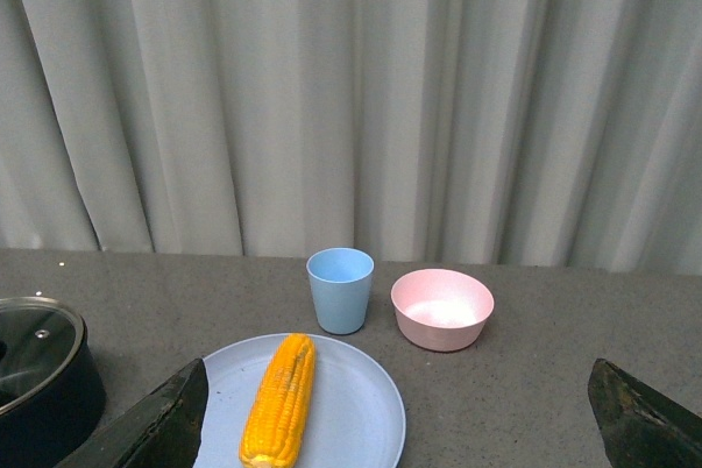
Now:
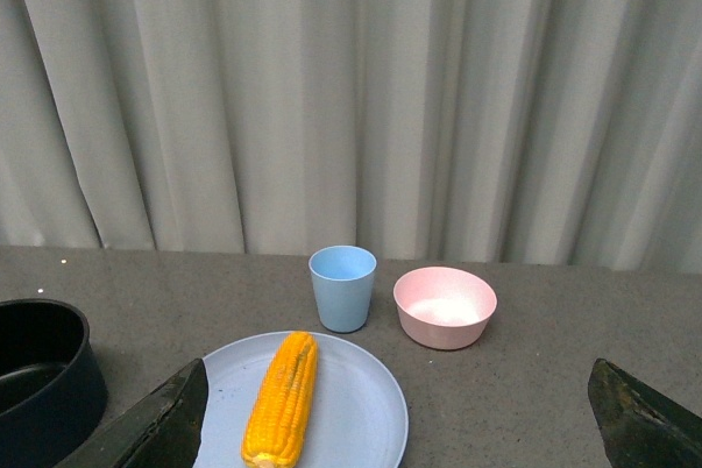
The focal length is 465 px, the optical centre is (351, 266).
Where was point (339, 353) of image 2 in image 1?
[337, 355]
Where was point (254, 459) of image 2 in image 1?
[252, 460]
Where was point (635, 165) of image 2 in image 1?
[631, 167]
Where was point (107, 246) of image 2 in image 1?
[105, 248]
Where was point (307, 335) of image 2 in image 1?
[305, 337]
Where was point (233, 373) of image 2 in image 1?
[231, 375]
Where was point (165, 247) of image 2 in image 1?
[164, 249]
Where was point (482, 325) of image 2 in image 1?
[479, 326]
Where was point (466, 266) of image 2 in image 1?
[463, 267]
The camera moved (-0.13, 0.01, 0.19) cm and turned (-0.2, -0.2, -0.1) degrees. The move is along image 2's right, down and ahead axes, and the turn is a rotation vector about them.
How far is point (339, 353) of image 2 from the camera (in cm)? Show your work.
Match in image 1: (337, 355)
Lens distortion: small
Without the rotation = (337, 355) rotated by (0.2, 0.2, 0.1) degrees = (338, 353)
Parallax in x = 338 - 339 = -1 px, too small to triangulate
Depth ≈ 50.0 cm
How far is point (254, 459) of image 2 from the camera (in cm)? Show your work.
Match in image 1: (252, 460)
Lens distortion: small
Without the rotation = (252, 460) rotated by (0.2, 0.2, 0.1) degrees = (254, 458)
Parallax in y = 458 - 459 = -1 px, too small to triangulate
Depth ≈ 36.3 cm
